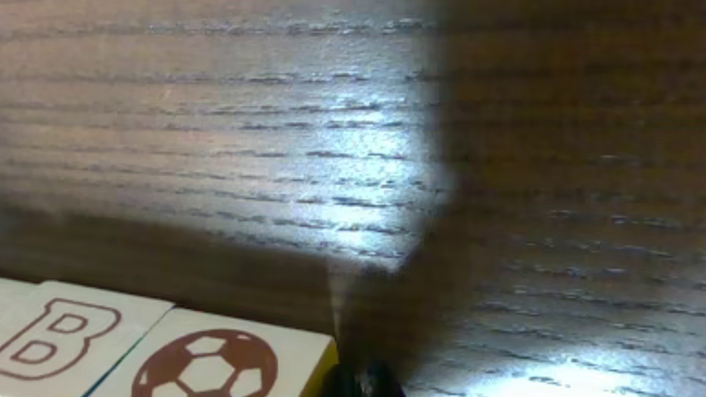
What's the distance from my viewpoint to pixel (235, 319), in mm? No need to be exact.
Answer:
101 millimetres
What's the distance from my viewpoint to pixel (359, 72), in mm? No need to be exact.
Answer:
74 millimetres
is pixel (547, 262) further away than 50 millimetres from cam
Answer:
Yes
Is pixel (342, 33) more distant from the camera than 200 millimetres?
Answer:
No
